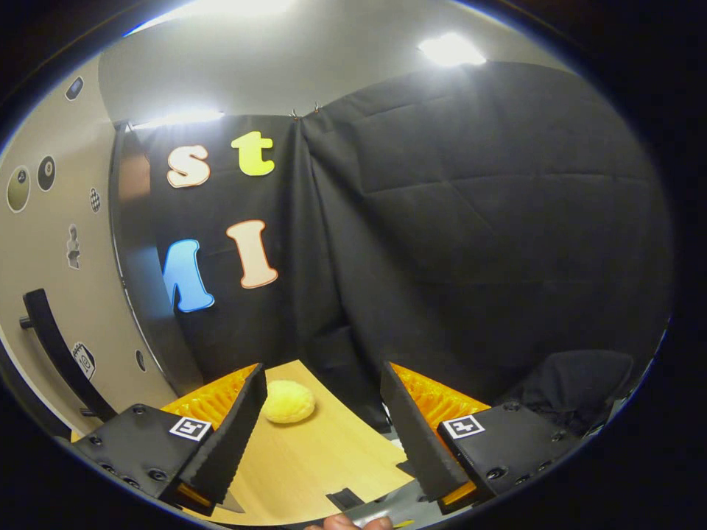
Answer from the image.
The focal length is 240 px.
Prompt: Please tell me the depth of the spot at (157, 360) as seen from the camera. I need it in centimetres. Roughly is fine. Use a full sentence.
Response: The camera sees the spot at (157, 360) at a depth of 29 cm.

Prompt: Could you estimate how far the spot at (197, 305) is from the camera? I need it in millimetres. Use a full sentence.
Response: Relative to the camera, the spot at (197, 305) sits at a depth of 725 mm.

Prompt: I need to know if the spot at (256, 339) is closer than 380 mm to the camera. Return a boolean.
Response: False

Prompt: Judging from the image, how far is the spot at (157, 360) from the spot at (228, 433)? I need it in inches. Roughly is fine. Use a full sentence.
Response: The 3D distance between the spot at (157, 360) and the spot at (228, 433) comes to 16 in.

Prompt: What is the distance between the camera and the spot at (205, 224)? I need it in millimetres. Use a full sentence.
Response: Along the camera's viewing axis, the spot at (205, 224) is 785 mm out.

